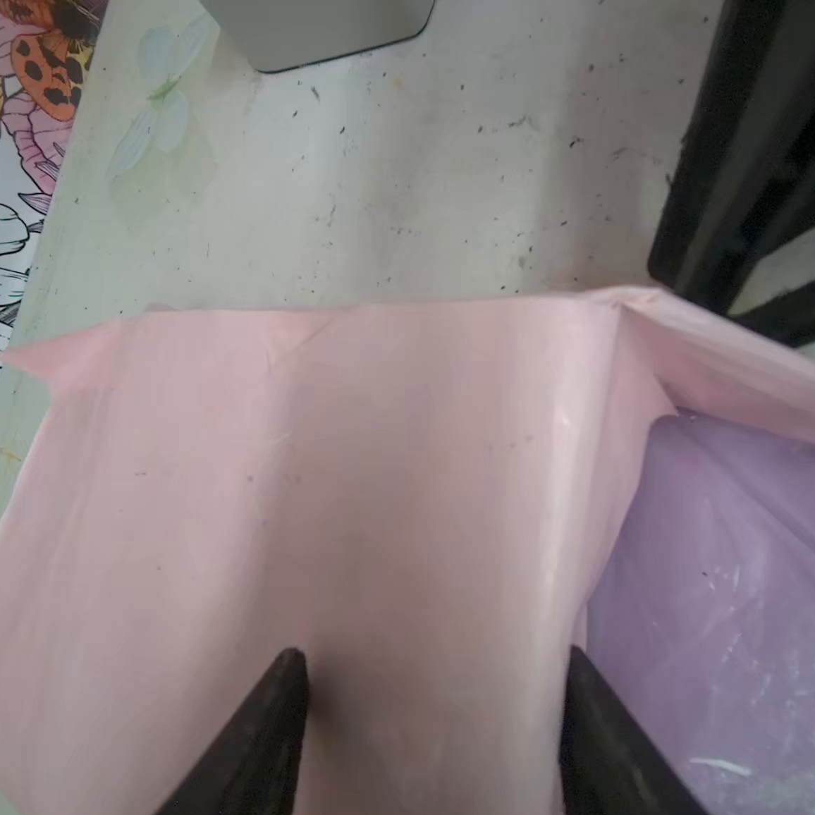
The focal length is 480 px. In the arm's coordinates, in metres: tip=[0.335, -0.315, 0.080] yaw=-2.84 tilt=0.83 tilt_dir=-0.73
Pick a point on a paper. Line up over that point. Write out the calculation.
Paper: at (359, 476)
Spot straight below the gripper: (429, 682)
Offset right in the image ≈ -0.009 m
Offset up in the image ≈ 0.037 m
Image right, in the arm's axes = (cos(yaw), sin(yaw)) = (cos(-2.84), sin(-2.84)) = (-0.955, -0.297)
Image up, in the arm's axes = (-sin(yaw), cos(yaw)) = (0.297, -0.955)
Move = offset right × image right + offset up × image up = -0.009 × (-0.955, -0.297) + 0.037 × (0.297, -0.955) = (0.020, -0.033) m
Goal = tip + move = (0.335, -0.315) + (0.020, -0.033) = (0.355, -0.348) m
Length of the move = √(0.020² + (-0.033)²) = 0.039 m
Lined up before moving (within 0.02 m)? 0.039 ≥ 0.02, so no
